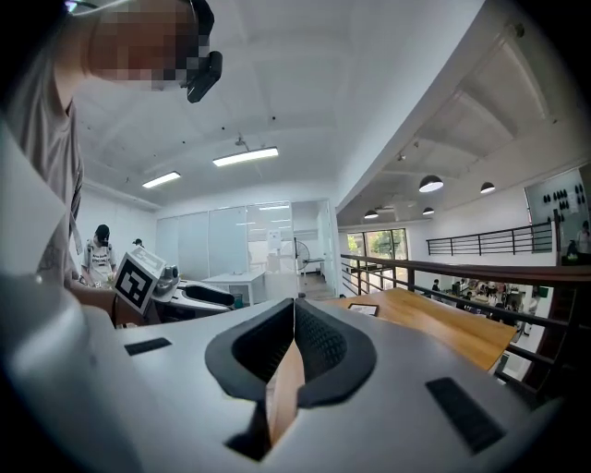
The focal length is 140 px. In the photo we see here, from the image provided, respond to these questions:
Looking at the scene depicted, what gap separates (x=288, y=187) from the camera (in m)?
3.293

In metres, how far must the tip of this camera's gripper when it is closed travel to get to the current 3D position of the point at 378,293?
1.234

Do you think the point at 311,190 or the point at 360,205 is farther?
the point at 360,205

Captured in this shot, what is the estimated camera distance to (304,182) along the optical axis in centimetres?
329.8

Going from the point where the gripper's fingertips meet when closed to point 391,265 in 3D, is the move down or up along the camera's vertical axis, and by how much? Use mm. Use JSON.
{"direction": "down", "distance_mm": 306}

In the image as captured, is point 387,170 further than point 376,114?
Yes

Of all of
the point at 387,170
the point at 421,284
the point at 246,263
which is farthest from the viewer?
the point at 421,284

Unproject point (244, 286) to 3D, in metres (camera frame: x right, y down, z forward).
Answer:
(-1.181, 1.207, 2.952)

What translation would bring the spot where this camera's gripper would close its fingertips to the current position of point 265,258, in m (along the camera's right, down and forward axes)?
(-0.695, 0.507, 3.000)

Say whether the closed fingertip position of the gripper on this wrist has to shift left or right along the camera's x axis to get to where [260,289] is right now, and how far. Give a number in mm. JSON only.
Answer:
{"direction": "left", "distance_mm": 800}

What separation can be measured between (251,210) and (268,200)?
1.544 ft

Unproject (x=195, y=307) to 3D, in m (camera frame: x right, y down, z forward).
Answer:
(-0.161, 0.117, 0.179)

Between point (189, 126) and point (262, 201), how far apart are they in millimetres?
2306

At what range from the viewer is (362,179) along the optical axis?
6.077ft

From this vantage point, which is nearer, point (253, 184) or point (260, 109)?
point (260, 109)

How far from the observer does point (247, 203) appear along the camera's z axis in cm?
328.2

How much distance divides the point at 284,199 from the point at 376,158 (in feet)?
7.360

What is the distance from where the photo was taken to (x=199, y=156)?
2.770 m

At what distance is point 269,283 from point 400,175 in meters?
5.407

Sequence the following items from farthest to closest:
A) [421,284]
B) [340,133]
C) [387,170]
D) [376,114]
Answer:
1. [421,284]
2. [387,170]
3. [340,133]
4. [376,114]

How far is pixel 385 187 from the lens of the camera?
4819 mm

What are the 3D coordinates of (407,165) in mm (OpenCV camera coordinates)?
(3462, -2110, 3439)

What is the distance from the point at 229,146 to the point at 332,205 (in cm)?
274.5

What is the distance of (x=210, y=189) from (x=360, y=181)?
11.983 ft

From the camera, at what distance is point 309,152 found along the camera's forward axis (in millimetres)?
3108

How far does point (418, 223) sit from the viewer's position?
19.747 feet

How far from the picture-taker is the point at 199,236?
10.598ft
